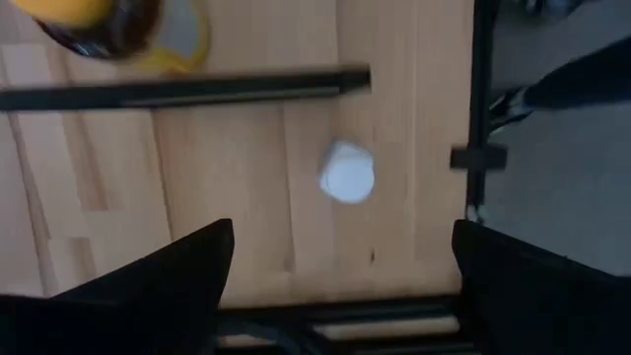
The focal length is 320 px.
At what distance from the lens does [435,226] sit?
1.214 ft

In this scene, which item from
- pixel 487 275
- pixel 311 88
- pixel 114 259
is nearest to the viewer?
pixel 487 275

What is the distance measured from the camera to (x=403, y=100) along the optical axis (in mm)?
337

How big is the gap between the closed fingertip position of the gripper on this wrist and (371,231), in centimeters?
26.6

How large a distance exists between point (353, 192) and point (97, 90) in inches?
7.45

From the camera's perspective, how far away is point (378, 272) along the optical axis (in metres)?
0.380

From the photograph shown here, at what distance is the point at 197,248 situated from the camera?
8.0cm

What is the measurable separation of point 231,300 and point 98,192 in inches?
7.55

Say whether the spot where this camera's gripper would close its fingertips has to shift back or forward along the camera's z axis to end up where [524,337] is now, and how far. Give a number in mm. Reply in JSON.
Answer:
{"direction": "back", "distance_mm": 34}

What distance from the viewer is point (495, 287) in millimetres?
85

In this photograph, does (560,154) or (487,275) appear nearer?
(487,275)

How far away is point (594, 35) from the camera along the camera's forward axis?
1.031m

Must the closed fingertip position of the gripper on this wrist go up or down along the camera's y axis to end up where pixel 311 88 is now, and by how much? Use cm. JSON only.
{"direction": "up", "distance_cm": 6.5}

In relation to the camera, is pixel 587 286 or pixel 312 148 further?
pixel 312 148

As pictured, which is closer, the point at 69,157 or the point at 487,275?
the point at 487,275

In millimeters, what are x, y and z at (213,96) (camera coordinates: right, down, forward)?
(-51, -42, 157)

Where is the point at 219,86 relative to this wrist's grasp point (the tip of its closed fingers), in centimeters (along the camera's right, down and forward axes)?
(-5.8, -6.5, 4.6)

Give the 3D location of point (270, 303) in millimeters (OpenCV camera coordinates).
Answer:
(-57, 147, 384)

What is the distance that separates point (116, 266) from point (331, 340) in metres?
0.266

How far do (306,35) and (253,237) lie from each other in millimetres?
222

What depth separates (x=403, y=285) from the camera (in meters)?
0.385

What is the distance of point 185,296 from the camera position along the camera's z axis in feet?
0.245

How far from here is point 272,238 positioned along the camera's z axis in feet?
1.198

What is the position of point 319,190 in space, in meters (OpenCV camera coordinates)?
(0.003, 0.011, 0.355)

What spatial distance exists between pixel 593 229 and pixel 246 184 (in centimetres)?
145.1

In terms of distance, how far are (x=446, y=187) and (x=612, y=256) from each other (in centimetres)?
138.6

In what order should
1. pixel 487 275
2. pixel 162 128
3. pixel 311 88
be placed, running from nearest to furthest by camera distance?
pixel 487 275, pixel 311 88, pixel 162 128
